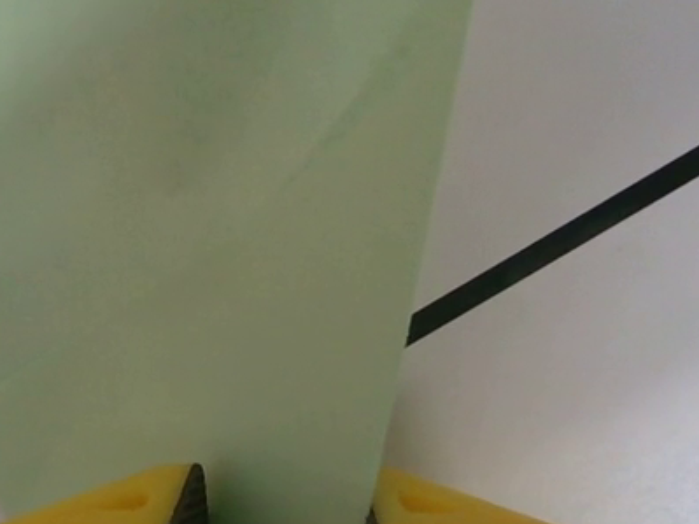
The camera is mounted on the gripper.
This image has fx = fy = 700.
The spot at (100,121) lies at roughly 117 mm from the camera.
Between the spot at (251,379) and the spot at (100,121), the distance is 52 mm.
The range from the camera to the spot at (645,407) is 108 mm.
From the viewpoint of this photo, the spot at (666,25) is 114 mm away.
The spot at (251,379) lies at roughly 111 mm from the camera.
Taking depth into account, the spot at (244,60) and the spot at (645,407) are 83 mm apart.
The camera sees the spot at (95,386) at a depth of 113 mm.
